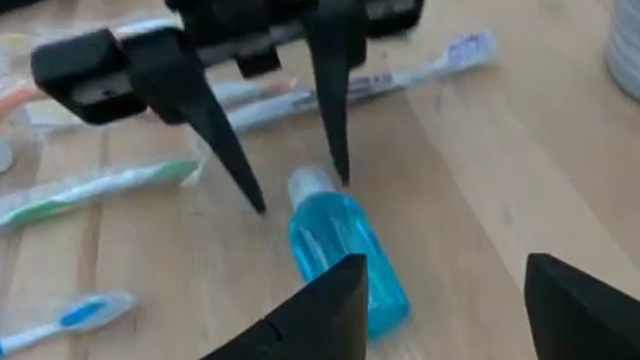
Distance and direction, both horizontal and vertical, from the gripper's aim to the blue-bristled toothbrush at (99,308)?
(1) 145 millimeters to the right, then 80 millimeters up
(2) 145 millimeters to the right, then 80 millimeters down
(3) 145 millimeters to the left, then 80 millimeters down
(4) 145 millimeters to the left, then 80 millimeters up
(3)
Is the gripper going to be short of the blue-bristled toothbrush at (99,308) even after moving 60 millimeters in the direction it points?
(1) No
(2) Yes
(2)
